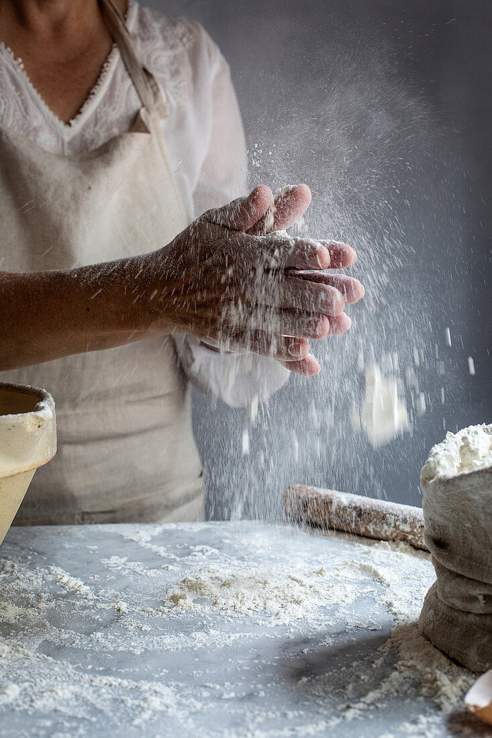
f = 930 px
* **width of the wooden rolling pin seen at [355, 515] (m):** 0.04
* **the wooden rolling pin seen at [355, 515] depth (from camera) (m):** 0.98
